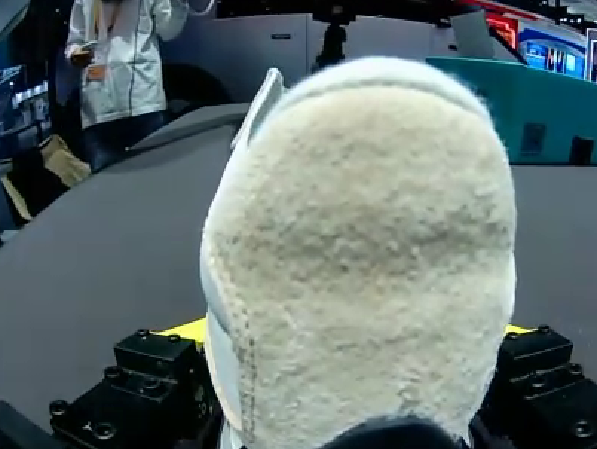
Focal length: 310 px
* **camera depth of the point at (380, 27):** 83 in.
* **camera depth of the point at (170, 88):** 92 in.
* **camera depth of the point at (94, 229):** 10 in.
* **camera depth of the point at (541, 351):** 2 in.
